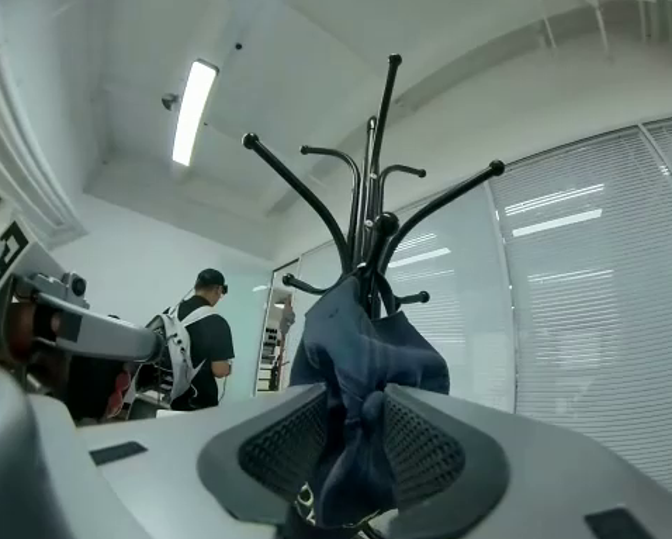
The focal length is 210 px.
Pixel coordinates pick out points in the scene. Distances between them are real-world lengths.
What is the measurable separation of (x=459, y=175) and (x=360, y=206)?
1363 millimetres

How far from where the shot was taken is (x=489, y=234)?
101.7 centimetres

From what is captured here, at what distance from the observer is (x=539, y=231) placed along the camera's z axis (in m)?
0.803

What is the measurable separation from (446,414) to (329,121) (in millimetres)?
2508

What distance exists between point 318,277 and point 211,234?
1.881 meters

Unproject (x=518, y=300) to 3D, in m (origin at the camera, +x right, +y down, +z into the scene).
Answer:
(0.883, 0.137, 0.820)

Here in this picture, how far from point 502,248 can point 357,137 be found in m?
2.017

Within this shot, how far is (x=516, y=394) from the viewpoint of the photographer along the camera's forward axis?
691mm

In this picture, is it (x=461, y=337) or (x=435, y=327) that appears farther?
(x=435, y=327)

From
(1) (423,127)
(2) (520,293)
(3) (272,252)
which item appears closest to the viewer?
(2) (520,293)

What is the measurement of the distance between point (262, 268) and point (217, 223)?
3.176ft

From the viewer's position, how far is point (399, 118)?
6.304 feet

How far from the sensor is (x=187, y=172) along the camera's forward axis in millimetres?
2677

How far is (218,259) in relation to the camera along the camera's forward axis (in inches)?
114.81

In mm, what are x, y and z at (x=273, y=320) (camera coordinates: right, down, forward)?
(-926, 733, 3022)

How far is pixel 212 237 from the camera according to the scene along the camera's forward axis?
2.929 m

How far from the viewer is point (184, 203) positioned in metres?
2.747

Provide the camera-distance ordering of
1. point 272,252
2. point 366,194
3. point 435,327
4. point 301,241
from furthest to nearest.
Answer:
point 272,252 → point 301,241 → point 435,327 → point 366,194

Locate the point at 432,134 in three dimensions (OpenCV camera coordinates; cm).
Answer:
(78.8, -115.8, 154.7)

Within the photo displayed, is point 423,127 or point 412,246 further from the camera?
point 423,127

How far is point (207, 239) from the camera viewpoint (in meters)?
2.866

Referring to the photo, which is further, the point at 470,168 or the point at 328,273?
the point at 328,273

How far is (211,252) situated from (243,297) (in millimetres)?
802
